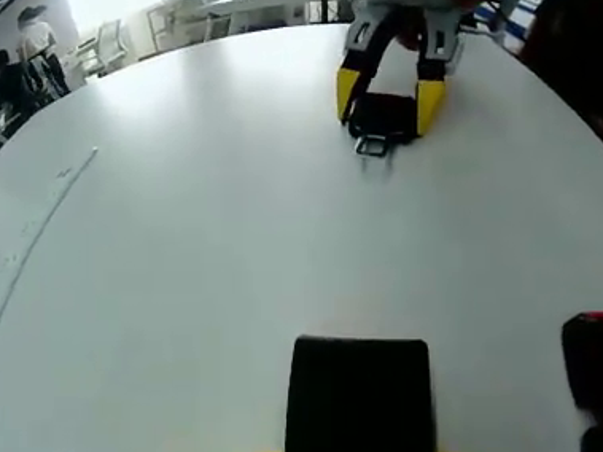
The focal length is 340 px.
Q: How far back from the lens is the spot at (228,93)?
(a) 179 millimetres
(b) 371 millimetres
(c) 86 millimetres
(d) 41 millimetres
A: b
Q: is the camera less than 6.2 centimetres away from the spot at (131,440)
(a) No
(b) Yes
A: a
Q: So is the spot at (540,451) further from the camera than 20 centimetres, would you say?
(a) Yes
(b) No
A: b
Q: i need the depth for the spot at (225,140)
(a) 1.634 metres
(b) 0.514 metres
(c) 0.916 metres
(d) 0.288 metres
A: d
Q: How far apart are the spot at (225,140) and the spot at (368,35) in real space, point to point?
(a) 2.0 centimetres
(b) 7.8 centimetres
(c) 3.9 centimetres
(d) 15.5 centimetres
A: d
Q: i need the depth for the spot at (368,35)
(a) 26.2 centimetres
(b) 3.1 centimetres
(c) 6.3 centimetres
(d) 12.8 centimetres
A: a
